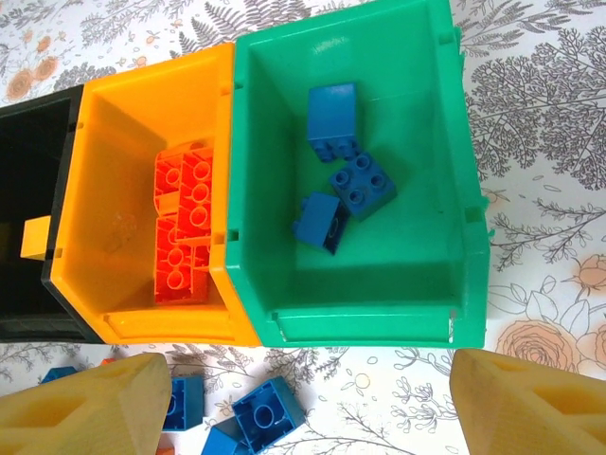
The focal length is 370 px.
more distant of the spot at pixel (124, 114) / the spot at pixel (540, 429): The spot at pixel (124, 114).
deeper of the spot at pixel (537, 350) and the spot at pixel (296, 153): The spot at pixel (296, 153).
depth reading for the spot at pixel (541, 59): 0.236 m.
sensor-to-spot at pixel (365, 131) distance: 0.260 m.
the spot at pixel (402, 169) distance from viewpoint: 0.246 m.
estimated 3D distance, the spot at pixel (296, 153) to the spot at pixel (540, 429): 0.234 m.
